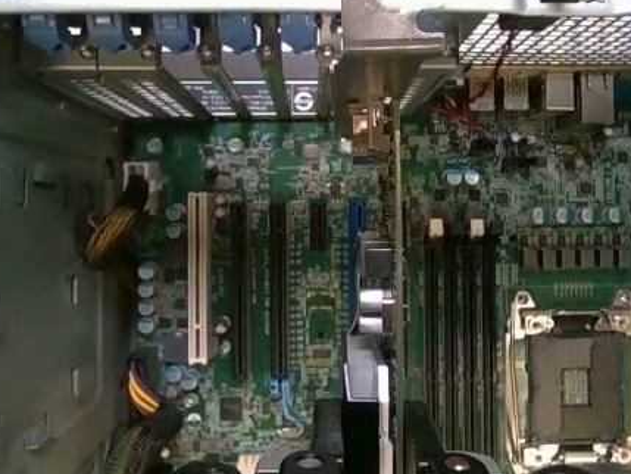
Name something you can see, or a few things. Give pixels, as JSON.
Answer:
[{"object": "gpu", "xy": [384, 392]}]

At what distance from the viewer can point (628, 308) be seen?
0.999 ft

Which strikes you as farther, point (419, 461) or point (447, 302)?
point (447, 302)

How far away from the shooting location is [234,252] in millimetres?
305

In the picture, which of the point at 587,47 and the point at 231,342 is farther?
the point at 231,342

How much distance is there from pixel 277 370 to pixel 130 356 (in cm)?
7.3

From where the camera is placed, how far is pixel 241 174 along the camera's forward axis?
12.06 inches

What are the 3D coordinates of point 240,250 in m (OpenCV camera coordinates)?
(-0.039, 0.007, 0.303)

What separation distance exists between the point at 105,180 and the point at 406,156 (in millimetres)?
154

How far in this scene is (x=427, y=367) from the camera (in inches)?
12.04

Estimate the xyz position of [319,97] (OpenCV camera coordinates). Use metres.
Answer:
(0.002, -0.063, 0.258)

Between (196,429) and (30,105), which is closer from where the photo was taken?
(30,105)

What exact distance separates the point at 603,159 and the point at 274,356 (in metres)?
0.20

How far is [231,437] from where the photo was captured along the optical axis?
1.010 ft

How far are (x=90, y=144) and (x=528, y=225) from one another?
0.733 feet

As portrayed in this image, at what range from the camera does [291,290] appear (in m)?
0.31

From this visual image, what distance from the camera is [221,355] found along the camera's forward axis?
1.002 ft

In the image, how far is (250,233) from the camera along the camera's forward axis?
0.31 meters
